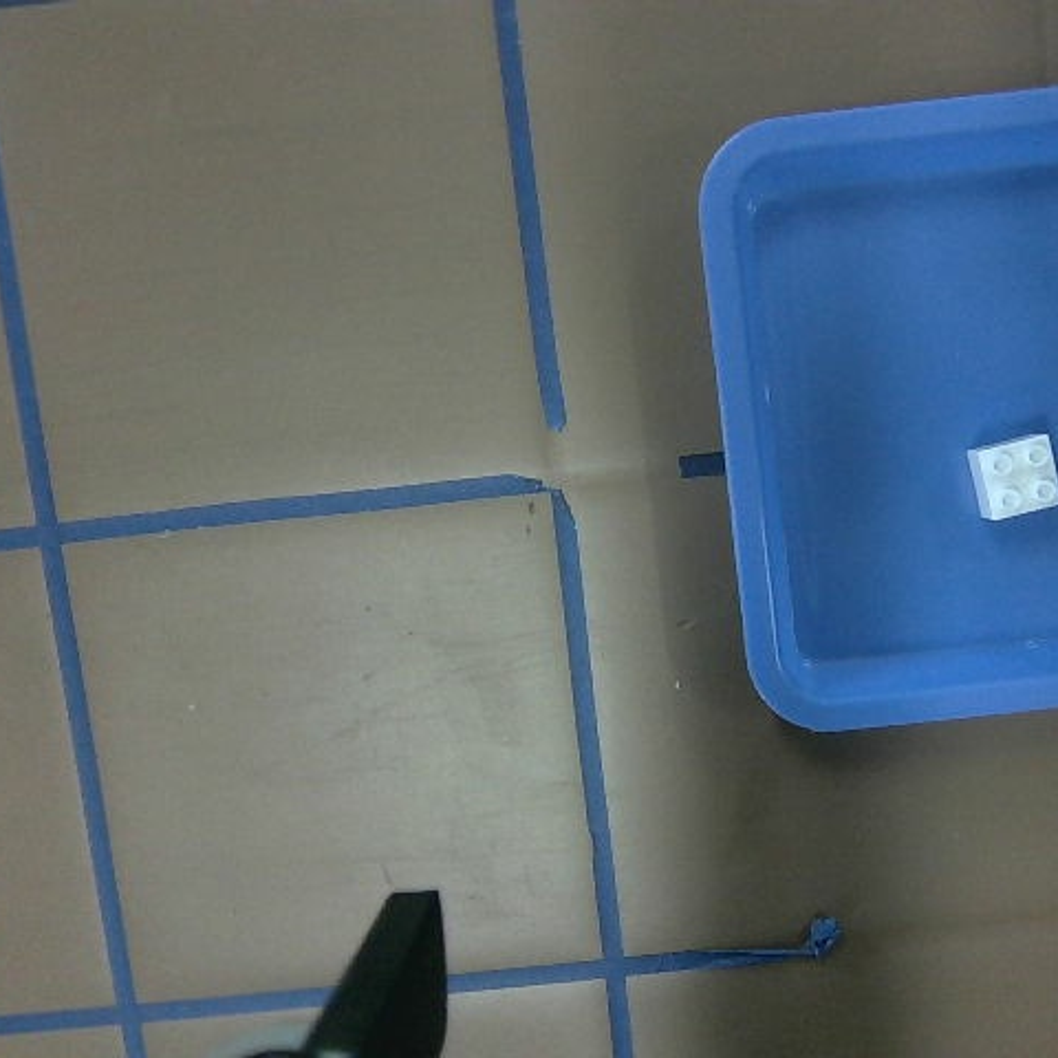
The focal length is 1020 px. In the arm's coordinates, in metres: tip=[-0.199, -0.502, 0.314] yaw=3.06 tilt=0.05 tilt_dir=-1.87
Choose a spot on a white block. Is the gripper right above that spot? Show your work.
White block: pixel (1012, 472)
Going straight down, the gripper lands at: (706, 614)
Offset right in the image ≈ 0.137 m
Offset up in the image ≈ 0.064 m
Image right, in the arm's axes = (cos(yaw), sin(yaw)) = (cos(3.06), sin(3.06)) = (-0.997, 0.082)
Image up, in the arm's axes = (-sin(yaw), cos(yaw)) = (-0.082, -0.997)
Move = offset right · image right + offset up · image up = 0.137 · (-0.997, 0.082) + 0.064 · (-0.082, -0.997) = (-0.142, -0.053) m
New position = tip + move = (-0.199, -0.502) + (-0.142, -0.053) = (-0.341, -0.555) m
Distance to move = √((-0.142)² + (-0.053)²) = 0.152 m
Lined up (within 0.02 m)? 0.152 ≥ 0.02, so no
